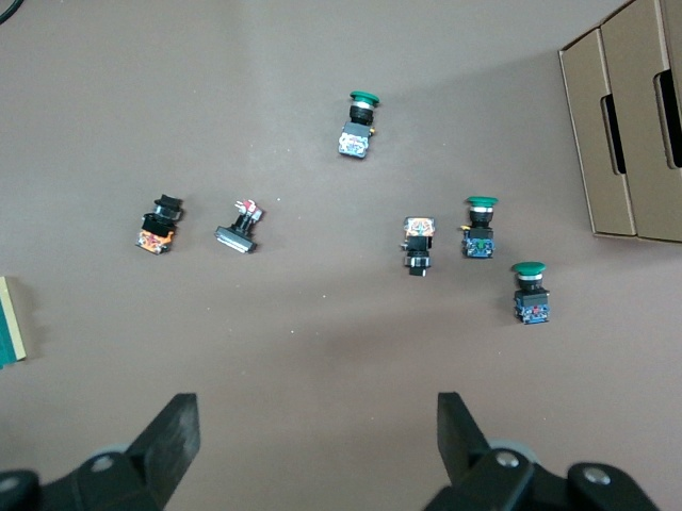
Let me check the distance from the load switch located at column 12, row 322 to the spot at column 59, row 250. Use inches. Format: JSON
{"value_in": 4.9}

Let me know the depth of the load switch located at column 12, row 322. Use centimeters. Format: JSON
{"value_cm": 57.9}

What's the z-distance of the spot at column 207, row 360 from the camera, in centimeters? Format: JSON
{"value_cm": 58.6}

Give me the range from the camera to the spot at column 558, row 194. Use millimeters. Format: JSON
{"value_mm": 546}

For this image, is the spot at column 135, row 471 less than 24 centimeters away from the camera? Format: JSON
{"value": true}

